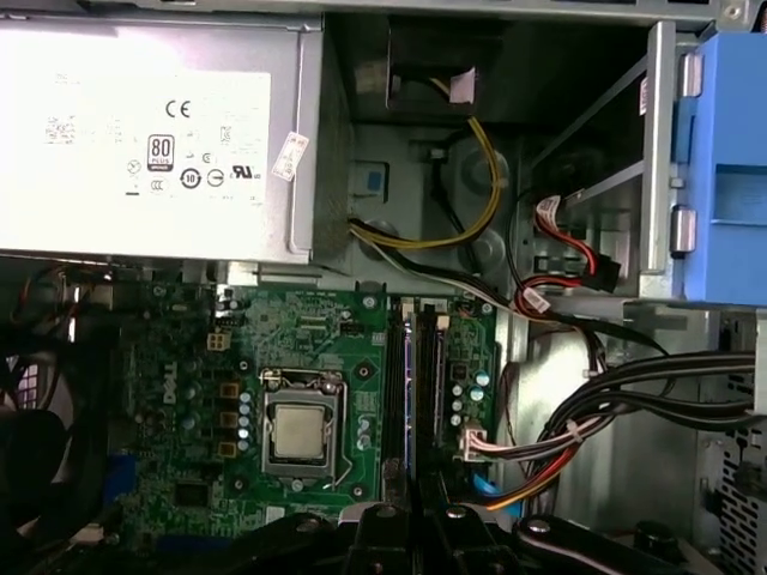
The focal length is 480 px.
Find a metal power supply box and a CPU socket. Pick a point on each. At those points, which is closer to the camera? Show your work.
Metal power supply box: at (158, 137), depth ≈ 15.4 cm
CPU socket: at (305, 418), depth ≈ 28.9 cm
Comparison: 15.4 < 28.9
Answer: metal power supply box
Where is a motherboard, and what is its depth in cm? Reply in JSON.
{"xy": [254, 395], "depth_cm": 29.4}
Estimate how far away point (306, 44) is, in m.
0.15
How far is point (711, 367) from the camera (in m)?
0.20
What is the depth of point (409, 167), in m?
0.30
